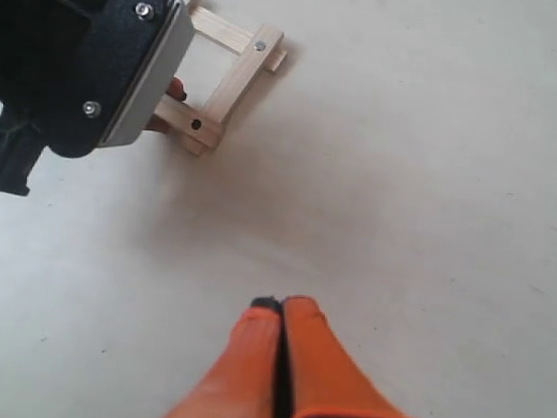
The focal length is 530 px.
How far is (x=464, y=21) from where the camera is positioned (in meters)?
0.394

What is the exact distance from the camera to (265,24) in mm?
386

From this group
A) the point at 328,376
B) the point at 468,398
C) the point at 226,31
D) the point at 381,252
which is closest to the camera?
the point at 328,376

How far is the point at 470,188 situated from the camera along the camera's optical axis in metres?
0.353

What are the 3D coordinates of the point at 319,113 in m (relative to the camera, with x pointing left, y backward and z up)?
(-0.029, -0.378, 0.069)

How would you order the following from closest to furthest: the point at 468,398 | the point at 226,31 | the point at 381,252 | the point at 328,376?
the point at 328,376 → the point at 468,398 → the point at 381,252 → the point at 226,31

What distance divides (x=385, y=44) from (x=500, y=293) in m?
0.196

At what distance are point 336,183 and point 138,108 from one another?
17.0cm

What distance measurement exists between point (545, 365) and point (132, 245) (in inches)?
10.59

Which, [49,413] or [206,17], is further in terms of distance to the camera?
[206,17]

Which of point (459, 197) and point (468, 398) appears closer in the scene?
point (468, 398)

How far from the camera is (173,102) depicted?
1.202 ft

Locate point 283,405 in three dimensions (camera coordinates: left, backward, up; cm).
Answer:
(-0.1, -10.5, -3.9)

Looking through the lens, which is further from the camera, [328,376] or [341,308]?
[341,308]

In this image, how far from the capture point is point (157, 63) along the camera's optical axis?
217mm

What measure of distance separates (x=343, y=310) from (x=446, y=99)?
0.551ft

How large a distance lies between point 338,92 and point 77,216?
0.203 meters

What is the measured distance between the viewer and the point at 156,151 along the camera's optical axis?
377 millimetres

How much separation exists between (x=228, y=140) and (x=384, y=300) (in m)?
0.154

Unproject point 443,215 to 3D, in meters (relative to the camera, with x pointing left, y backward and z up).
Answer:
(-0.109, -0.349, -0.004)

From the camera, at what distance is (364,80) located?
384 mm

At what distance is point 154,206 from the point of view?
363 mm

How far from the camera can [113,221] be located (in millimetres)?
362
